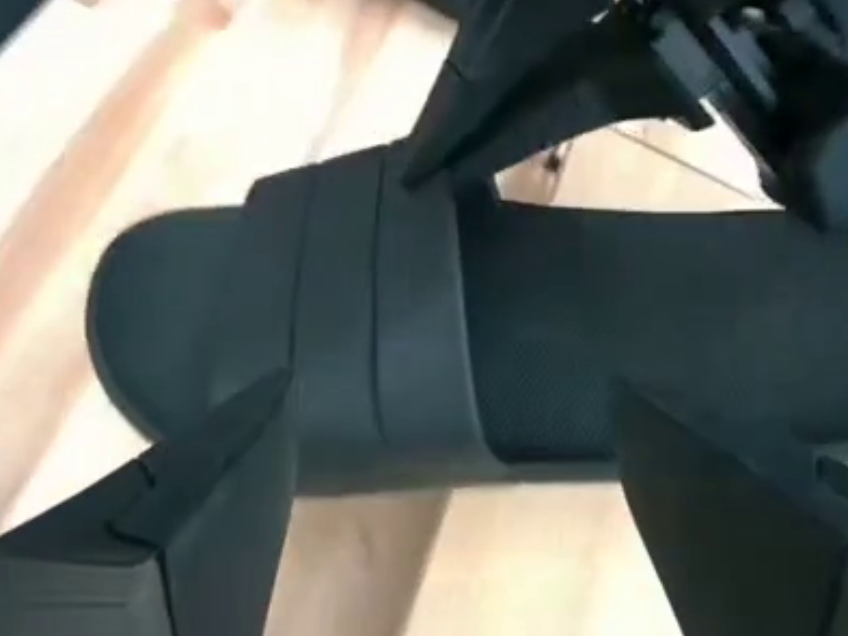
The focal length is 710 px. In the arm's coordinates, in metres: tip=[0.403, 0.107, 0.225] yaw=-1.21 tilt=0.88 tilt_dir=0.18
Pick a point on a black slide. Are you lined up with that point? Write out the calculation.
Black slide: pixel (456, 313)
Spot straight below the gripper: (318, 566)
Gap right in the picture ≈ 0.015 m
Gap up in the picture ≈ 0.043 m
Picture right, in the arm's axes = (cos(yaw), sin(yaw)) = (cos(-1.21), sin(-1.21)) = (0.353, -0.936)
Picture up, in the arm's axes = (-sin(yaw), cos(yaw)) = (0.936, 0.353)
Move = gap right × picture right + gap up × picture up = 0.015 × (0.353, -0.936) + 0.043 × (0.936, 0.353) = (0.046, 0.001) m
Goal = tip + move = (0.403, 0.107) + (0.046, 0.001) = (0.449, 0.108) m
Length of the move = √(0.046² + 0.001²) = 0.046 m
Lined up (within 0.02 m)? 0.046 ≥ 0.02, so no
